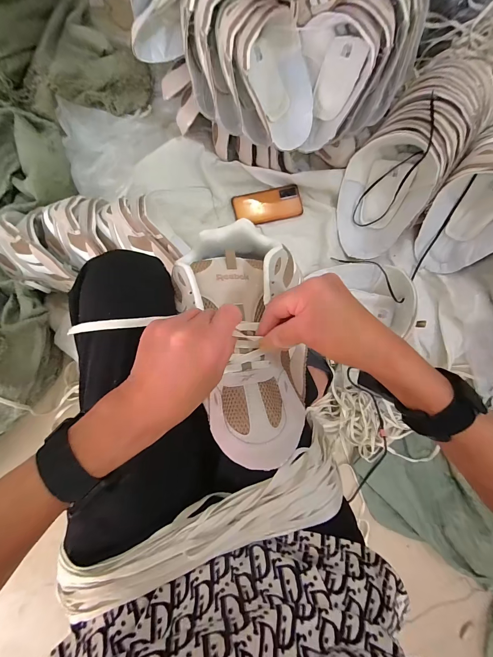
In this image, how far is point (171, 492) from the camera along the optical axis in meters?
0.323

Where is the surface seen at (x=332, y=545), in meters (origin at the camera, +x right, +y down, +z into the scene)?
(0.089, 0.225, 0.303)

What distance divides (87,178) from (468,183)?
82.1 cm

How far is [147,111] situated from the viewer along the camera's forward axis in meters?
0.705

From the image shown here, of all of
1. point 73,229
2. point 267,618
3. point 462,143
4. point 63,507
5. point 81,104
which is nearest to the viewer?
point 63,507

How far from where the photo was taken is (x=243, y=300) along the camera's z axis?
31.8 centimetres

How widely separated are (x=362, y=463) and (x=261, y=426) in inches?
19.89

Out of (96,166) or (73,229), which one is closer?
(73,229)

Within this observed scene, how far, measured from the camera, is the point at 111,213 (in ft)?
1.700

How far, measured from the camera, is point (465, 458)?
0.753ft

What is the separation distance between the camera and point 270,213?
2.307ft

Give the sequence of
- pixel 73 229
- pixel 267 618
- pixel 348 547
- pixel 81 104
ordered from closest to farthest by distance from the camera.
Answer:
1. pixel 267 618
2. pixel 348 547
3. pixel 73 229
4. pixel 81 104

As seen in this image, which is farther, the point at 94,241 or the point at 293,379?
the point at 94,241

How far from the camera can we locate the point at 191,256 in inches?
13.95

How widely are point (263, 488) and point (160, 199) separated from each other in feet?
1.998

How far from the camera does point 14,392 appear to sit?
0.507 metres

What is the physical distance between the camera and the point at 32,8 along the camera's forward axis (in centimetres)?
60.2

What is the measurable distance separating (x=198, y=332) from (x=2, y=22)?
2.687 ft

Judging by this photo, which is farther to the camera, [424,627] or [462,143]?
[424,627]

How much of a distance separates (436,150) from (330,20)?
31.8 cm

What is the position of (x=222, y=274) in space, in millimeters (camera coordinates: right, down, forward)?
(-26, -59, 317)

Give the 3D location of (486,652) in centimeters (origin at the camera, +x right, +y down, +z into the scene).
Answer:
(54.4, 73.6, 66.5)

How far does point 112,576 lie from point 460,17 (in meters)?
1.193
